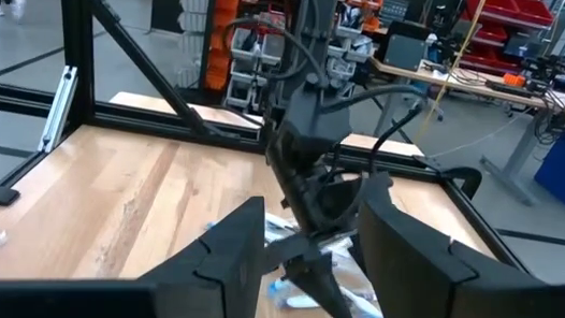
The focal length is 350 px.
Query: Quick one: depth of the surface at (x=217, y=271) in cm?
Result: 6.2 cm.
Query: Is distance camera to the surface at (x=447, y=61) smaller than 610 cm? (yes/no)
Result: Yes.
Query: Can you tell how far the surface at (x=386, y=196) is from the camera in cm?
Result: 34.0 cm.
Query: What's the depth of the surface at (x=77, y=299) in this frame in cm?
Result: 3.5 cm.
Query: Estimate the distance between the camera and the surface at (x=228, y=229). Measure in cm.
Result: 8.0 cm.
Query: Pick the nearer of the surface at (x=317, y=84) and the surface at (x=336, y=59).
Result: The surface at (x=317, y=84).
